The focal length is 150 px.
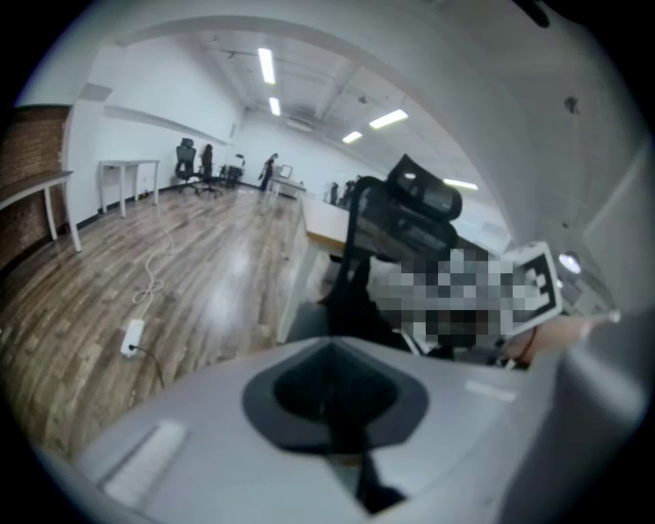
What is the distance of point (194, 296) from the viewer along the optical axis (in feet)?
2.893

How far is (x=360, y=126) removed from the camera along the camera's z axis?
3863 millimetres

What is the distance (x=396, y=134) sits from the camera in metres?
3.484

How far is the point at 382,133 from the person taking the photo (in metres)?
3.754

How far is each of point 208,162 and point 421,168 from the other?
3.796m

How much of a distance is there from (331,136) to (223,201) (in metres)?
4.270

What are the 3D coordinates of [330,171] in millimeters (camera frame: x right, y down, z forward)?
(97, -3356, 5145)

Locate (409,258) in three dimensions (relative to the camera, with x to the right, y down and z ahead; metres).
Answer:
(0.322, -0.018, 0.560)

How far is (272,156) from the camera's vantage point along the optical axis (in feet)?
14.709

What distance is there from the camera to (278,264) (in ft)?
5.304

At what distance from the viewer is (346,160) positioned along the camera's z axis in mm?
4993

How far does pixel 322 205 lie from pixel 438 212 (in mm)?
855

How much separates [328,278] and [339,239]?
46.52 inches

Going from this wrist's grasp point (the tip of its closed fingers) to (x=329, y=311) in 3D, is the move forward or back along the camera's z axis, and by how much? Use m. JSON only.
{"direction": "forward", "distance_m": 0.474}

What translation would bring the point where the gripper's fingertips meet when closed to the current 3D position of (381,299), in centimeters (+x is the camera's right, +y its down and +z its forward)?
(7.6, 0.4, 12.1)

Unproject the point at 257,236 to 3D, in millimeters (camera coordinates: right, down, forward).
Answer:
(-956, -358, 1986)

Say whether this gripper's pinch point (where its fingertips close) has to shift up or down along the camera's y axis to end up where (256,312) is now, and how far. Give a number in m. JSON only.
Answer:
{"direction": "down", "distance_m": 0.296}

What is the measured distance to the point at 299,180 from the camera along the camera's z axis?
517.4 cm

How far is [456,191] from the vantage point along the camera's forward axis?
0.483 metres

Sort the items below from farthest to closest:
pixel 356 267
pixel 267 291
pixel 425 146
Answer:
1. pixel 425 146
2. pixel 267 291
3. pixel 356 267

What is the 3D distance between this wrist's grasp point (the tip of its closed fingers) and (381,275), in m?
0.141

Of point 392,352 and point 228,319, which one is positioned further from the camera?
point 228,319

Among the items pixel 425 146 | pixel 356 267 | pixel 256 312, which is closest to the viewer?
pixel 356 267

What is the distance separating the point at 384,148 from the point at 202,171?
5467 millimetres

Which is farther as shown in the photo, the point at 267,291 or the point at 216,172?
the point at 216,172

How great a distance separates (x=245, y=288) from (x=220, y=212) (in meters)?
1.935
